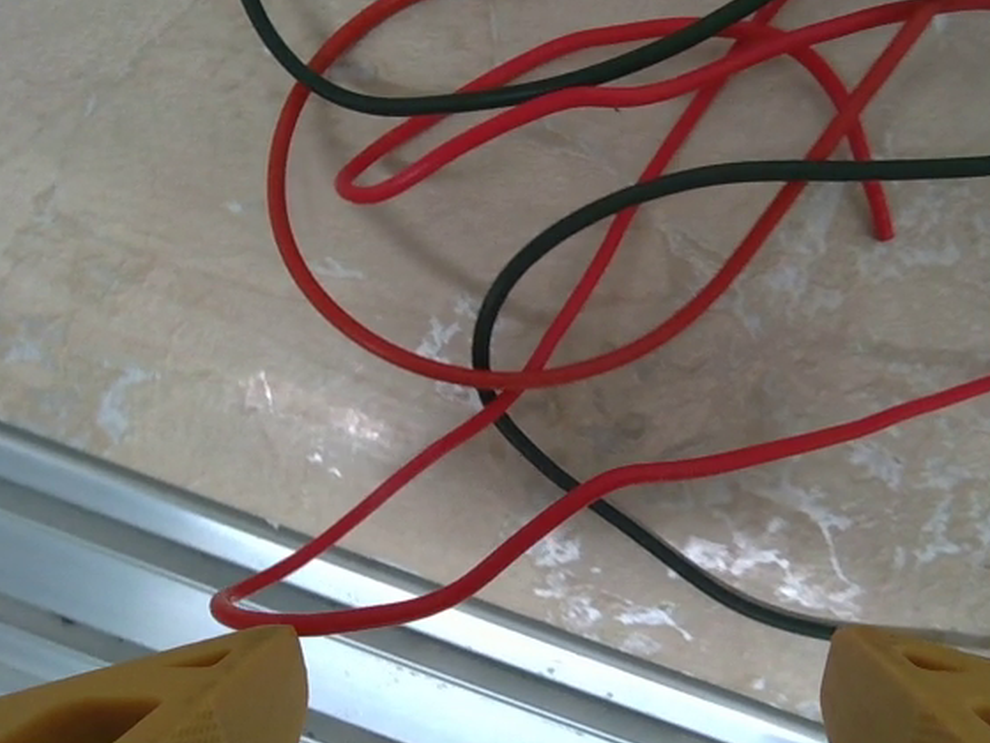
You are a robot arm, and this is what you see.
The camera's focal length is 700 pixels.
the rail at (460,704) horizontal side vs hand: Left.
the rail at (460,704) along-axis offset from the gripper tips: 4 centimetres.
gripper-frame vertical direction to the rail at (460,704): Down.
